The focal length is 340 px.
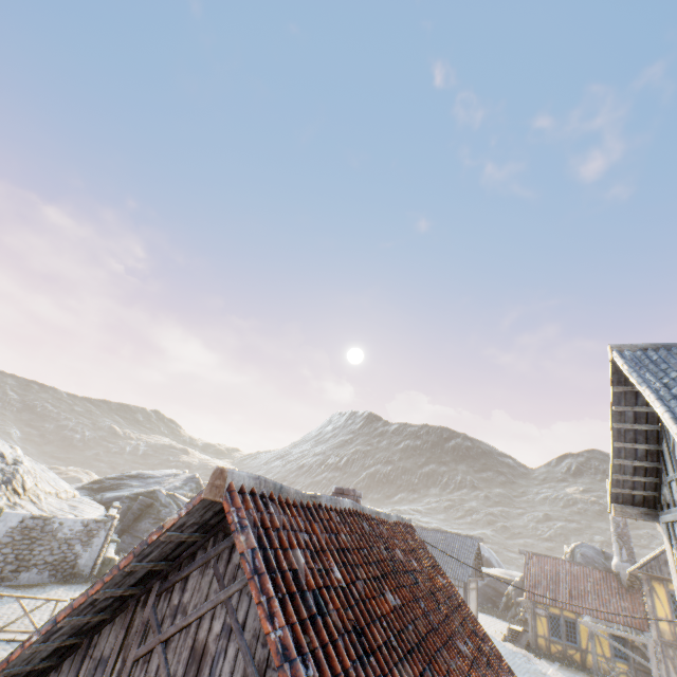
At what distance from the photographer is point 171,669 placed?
11.5ft

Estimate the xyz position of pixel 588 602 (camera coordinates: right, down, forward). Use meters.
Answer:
(16.59, 17.51, 22.45)

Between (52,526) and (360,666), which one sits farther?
(52,526)

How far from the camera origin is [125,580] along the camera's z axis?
3.74 metres

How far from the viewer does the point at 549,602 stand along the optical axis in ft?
75.6

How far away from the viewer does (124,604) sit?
4.04m

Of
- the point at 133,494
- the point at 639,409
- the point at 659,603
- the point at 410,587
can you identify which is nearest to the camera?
the point at 410,587

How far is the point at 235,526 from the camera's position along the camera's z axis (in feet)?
10.6

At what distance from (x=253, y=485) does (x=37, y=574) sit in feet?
70.9

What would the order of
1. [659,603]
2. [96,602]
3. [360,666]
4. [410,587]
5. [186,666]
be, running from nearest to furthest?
[360,666]
[186,666]
[96,602]
[410,587]
[659,603]

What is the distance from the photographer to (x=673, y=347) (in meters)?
6.73

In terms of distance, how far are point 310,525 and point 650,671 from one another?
93.3 ft

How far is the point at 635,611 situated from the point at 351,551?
1113 inches

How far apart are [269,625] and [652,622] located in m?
27.1

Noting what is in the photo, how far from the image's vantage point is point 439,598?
6.80 meters

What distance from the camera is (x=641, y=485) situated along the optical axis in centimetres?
744

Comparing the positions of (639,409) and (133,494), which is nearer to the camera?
(639,409)

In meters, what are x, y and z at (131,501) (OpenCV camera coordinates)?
(-18.40, 14.54, 30.12)

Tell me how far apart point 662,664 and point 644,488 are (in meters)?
19.9

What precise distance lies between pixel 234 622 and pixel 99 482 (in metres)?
43.2

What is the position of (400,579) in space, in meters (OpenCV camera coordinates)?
(1.03, 4.02, 5.66)

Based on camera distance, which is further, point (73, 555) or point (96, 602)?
point (73, 555)

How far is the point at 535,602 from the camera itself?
931 inches
